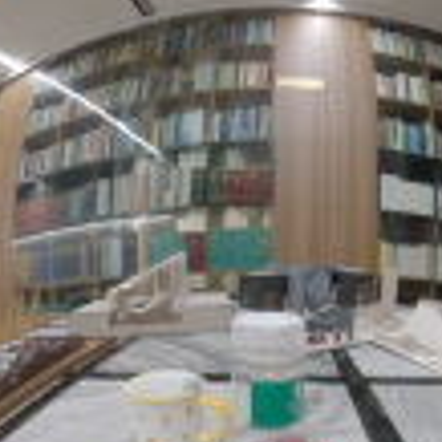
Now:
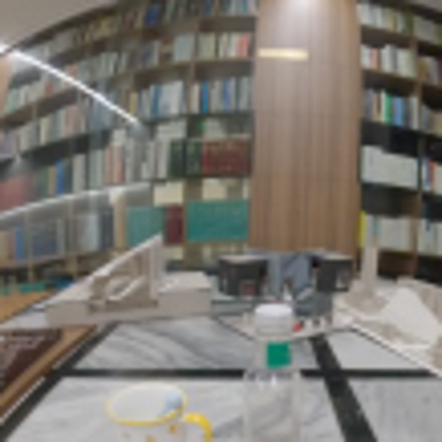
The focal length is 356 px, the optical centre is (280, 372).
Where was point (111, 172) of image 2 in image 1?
[135, 198]
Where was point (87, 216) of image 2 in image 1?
[110, 242]
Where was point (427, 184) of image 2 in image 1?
out of view
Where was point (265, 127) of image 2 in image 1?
[285, 156]
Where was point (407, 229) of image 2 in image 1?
[426, 257]
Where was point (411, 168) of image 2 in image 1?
[428, 195]
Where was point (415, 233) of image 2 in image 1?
[434, 261]
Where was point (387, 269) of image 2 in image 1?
[407, 297]
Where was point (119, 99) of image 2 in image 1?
[142, 127]
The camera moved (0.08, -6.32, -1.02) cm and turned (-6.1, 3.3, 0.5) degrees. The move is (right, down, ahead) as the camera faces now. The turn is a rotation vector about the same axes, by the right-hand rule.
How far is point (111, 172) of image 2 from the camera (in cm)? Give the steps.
Same point in image 1: (135, 198)
Lens distortion: too large to triangulate
Depth by eye ≈ 203.9 cm
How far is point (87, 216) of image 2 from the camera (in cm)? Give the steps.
Same point in image 1: (110, 242)
Lens distortion: too large to triangulate
Depth by eye ≈ 218.6 cm
